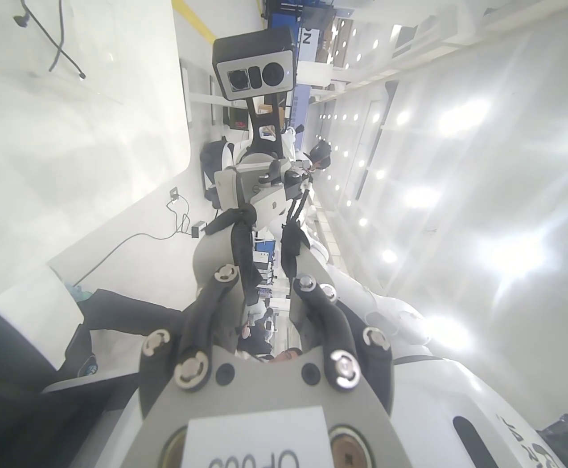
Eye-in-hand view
sensor-to-pixel column 214, row 266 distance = 4 inches
camera depth of pixel column 60, row 155 = 8 inches
depth difference (pixel column 500, row 91 farther than pixel column 217, row 49) = 130 inches
